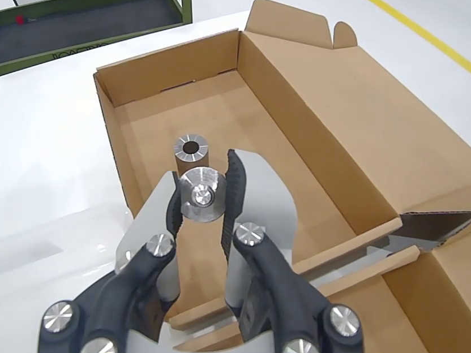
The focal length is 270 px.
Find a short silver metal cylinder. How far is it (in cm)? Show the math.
Pixel: (189, 147)
Edges: (175, 156), (208, 151)
Size in pixels = sqrt((208 - 175)**2 + (156 - 151)**2) = 33 px
Real size ~ 3.6 cm
Depth = focal length * real size / size in pixels = 270 * 3.6 / 33 = 29.5 cm
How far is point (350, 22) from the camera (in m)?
1.582
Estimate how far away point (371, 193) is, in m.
0.249
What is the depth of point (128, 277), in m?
0.077
